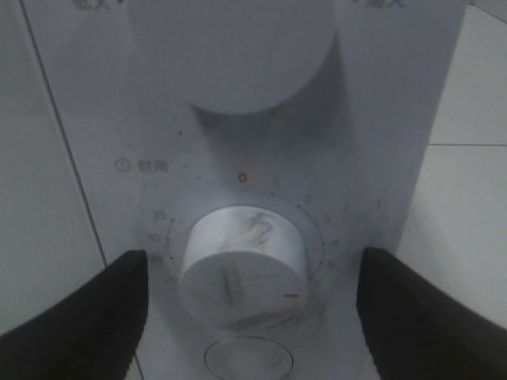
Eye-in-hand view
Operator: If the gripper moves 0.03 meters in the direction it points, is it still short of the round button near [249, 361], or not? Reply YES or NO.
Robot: NO.
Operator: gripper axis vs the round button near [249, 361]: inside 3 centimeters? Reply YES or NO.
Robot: NO.
